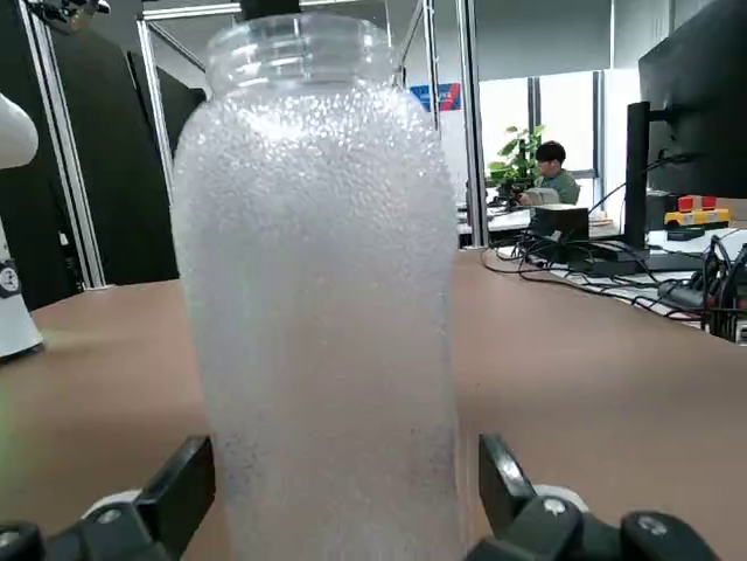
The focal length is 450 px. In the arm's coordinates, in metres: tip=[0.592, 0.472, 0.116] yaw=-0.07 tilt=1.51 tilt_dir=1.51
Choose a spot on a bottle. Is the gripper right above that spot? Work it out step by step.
Bottle: pixel (327, 292)
Spot straight below the gripper: below the image
Offset right in the image: about 0.001 m
Offset up in the image: about -0.033 m (measured in the arm's xy plane; from this camera angle, the point appears above the landing spot)
Image right, in the arm's axes = (cos(yaw), sin(yaw)) = (cos(-0.07), sin(-0.07)) = (0.998, -0.070)
Image up, in the arm's axes = (-sin(yaw), cos(yaw)) = (0.070, 0.998)
Move = offset right * image right + offset up * image up = 0.001 * (0.998, -0.070) + (-0.033) * (0.070, 0.998) = (-0.001, -0.033) m
New position = tip + move = (0.592, 0.472) + (-0.001, -0.033) = (0.591, 0.439) m
Length of the move = sqrt((-0.001)^2 + (-0.033)^2) = 0.033 m
Lined up (within 0.02 m)? 0.033 >= 0.02, so no
